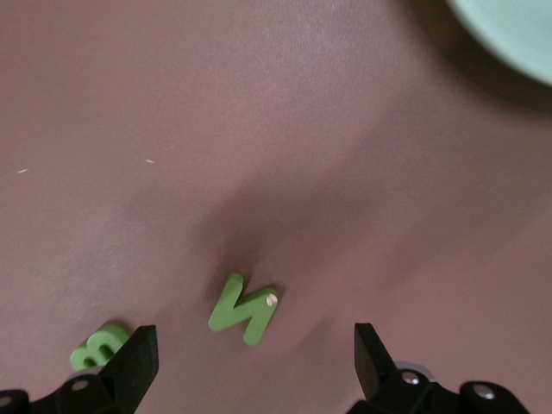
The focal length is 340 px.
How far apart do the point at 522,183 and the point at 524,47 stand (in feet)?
0.219

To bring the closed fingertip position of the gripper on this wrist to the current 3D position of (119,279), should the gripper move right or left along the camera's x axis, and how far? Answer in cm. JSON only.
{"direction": "left", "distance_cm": 7.5}

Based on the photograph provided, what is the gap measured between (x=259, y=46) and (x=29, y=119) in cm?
11.8

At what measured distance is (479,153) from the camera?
0.170 metres

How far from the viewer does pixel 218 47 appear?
159 millimetres

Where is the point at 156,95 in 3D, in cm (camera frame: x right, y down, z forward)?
(-5.9, -5.5, 16.2)

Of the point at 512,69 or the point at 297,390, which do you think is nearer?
the point at 512,69

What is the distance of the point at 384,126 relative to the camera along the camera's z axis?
16.7cm

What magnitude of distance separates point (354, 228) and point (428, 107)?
0.234 ft

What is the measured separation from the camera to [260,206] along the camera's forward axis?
0.174 metres

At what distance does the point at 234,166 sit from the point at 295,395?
13.8 cm

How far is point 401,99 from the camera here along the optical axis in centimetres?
16.5

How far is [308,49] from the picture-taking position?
0.525ft

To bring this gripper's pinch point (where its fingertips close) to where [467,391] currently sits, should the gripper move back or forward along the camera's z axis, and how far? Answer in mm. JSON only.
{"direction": "back", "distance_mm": 68}

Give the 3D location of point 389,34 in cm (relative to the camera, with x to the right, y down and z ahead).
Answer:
(5.3, -8.3, 15.9)

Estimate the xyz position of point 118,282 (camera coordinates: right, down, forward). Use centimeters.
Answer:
(-8.7, 4.0, 18.0)

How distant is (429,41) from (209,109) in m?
0.112

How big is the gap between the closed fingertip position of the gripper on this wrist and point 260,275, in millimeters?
29

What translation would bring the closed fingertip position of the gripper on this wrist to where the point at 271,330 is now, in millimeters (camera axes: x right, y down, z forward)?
(7, 9, 24)

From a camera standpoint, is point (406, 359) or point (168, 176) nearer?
point (168, 176)

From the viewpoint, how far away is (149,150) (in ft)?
0.549

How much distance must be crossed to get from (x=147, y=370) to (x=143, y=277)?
5.6 centimetres

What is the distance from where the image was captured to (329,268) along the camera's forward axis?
18.1 cm

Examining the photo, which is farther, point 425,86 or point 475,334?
point 475,334

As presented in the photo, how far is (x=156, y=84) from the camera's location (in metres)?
0.161
